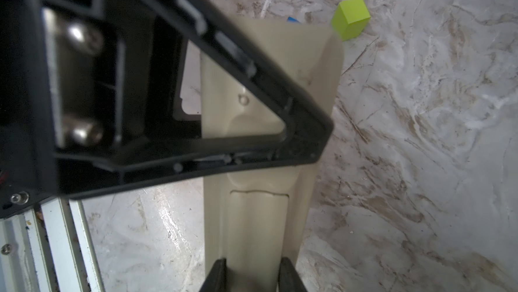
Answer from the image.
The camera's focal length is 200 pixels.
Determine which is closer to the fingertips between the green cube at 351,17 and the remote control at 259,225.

the remote control

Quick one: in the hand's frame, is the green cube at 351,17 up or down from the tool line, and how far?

120 mm up

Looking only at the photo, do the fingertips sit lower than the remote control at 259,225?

yes

